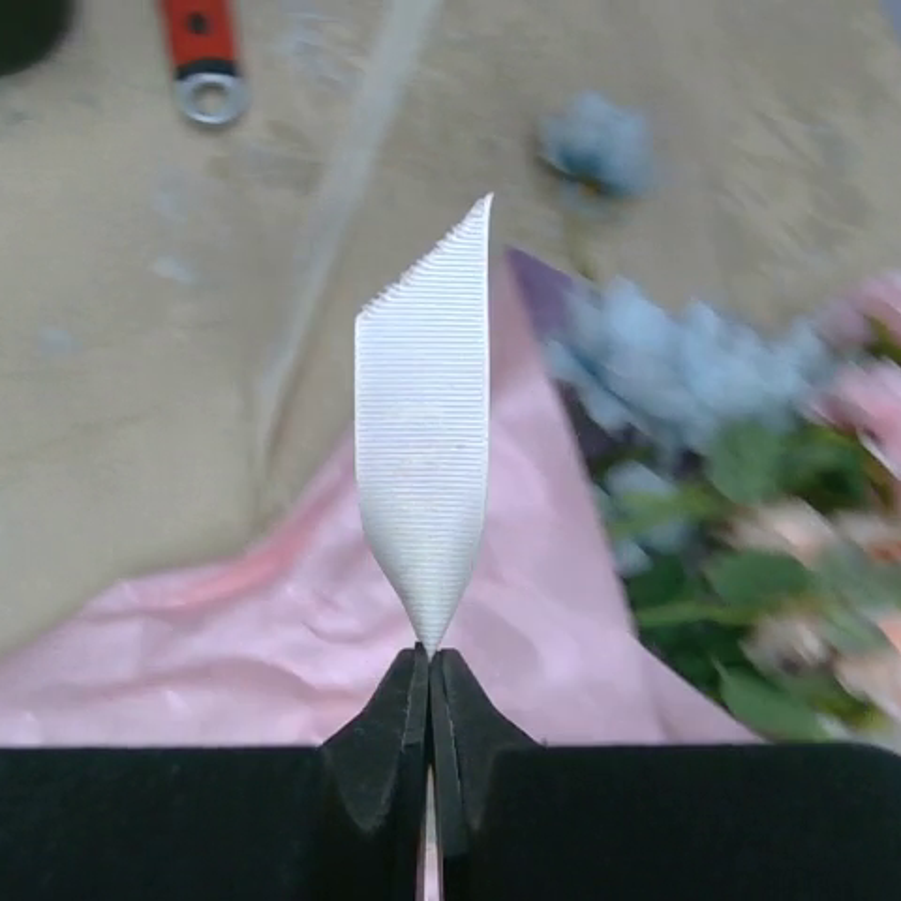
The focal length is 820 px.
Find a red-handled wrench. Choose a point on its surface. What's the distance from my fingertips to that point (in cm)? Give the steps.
Where the fingertips would meet: pixel (429, 661), depth ≈ 14.6 cm
Red-handled wrench: pixel (192, 45), depth ≈ 42.0 cm
Ahead = object depth - fingertip depth = 42.0 - 14.6 = 27.4 cm
Right of the fingertips ≈ -12.8 cm
Down from the fingertips ≈ -25.2 cm
Distance = √(ahead² + right² + down²) = √(27.4² + (-12.8)² + (-25.2)²) = 39.4 cm
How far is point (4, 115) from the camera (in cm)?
41.8
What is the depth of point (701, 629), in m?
0.388
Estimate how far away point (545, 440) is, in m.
0.304
